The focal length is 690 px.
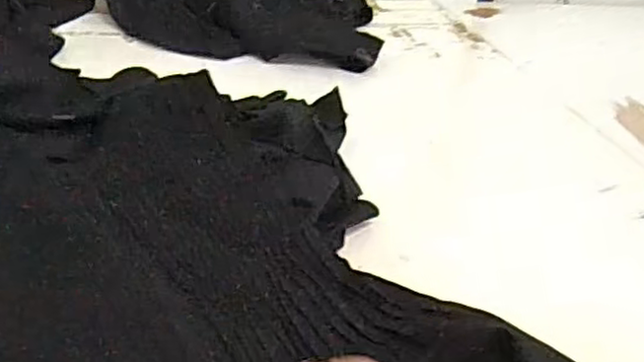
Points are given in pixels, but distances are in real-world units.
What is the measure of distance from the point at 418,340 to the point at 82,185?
27.8 centimetres

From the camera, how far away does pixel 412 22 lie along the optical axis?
1.232 meters

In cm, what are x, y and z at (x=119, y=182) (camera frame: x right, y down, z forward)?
(-16.6, 0.1, 54.1)

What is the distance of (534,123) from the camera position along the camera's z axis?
1.027 meters

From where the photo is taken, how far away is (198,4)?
104.7 centimetres

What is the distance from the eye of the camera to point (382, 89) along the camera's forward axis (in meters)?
1.054

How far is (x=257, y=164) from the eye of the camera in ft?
2.045

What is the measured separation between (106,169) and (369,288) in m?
0.233

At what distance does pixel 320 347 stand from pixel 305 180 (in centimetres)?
18.5

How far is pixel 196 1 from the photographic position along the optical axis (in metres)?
1.047

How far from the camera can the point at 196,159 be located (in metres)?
0.601

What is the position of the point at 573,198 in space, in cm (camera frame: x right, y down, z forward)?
(28.9, 1.8, 87.6)

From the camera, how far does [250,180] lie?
0.608 m

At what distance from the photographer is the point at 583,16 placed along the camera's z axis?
1.378 meters

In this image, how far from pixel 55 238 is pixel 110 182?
0.274 ft

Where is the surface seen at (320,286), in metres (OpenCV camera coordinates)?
(-0.005, 0.079, 0.536)
